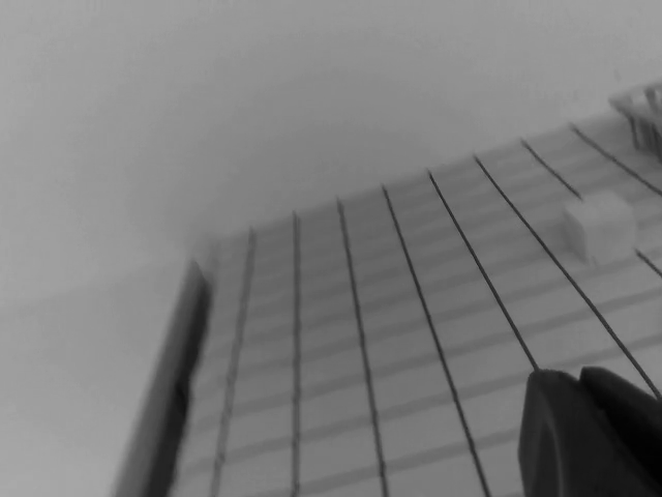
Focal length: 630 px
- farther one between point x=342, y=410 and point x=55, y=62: point x=55, y=62
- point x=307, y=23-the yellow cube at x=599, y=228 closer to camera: the yellow cube at x=599, y=228
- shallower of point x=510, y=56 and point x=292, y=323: point x=292, y=323
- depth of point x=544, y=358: 0.394 m
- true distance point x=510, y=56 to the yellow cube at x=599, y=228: 0.261 m
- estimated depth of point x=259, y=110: 0.654 m
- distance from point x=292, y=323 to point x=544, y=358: 0.212 m
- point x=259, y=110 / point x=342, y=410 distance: 0.360 m
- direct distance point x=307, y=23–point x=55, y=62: 0.248 m
